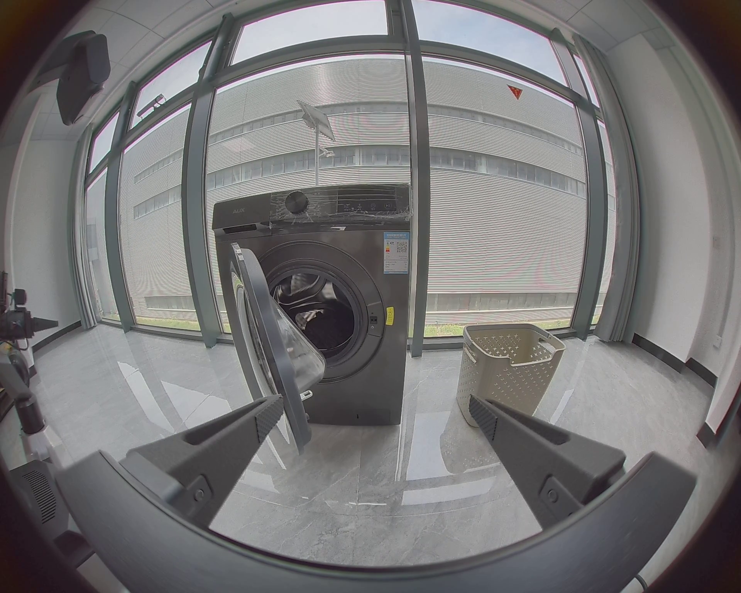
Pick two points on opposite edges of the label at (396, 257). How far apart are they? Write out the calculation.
Real size ≈ 10.8 cm
Edge pixels: (396, 231), (396, 273)
Size in the image = 273 − 231 = 42 px
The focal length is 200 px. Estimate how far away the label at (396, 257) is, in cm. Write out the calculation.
Depth = focal length × real size ÷ size in the image = 200 × 10.8 ÷ 42 = 51.4 cm
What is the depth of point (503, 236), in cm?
108.3
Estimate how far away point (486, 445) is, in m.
0.560
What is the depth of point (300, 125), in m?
0.954
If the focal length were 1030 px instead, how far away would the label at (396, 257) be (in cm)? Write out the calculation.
Depth = focal length × real size ÷ size in the image = 1030 × 10.8 ÷ 42 = 264.9 cm
